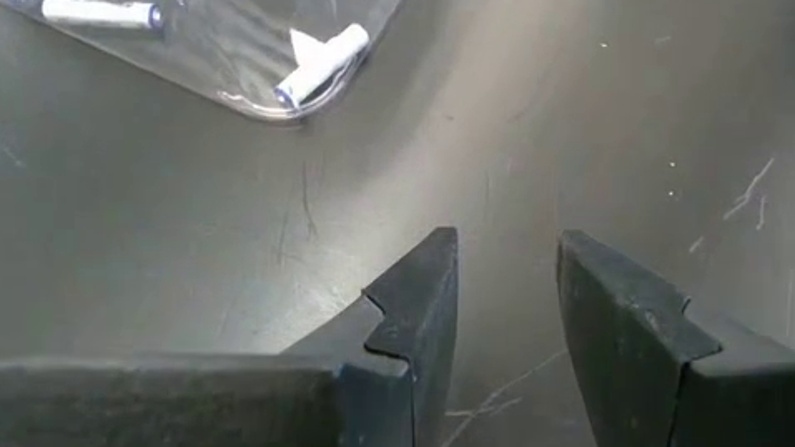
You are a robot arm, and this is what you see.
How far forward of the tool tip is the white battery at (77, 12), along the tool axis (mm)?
130 mm

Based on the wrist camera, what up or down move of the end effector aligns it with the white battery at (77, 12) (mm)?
up by 38 mm

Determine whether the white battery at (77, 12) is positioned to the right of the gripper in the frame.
no

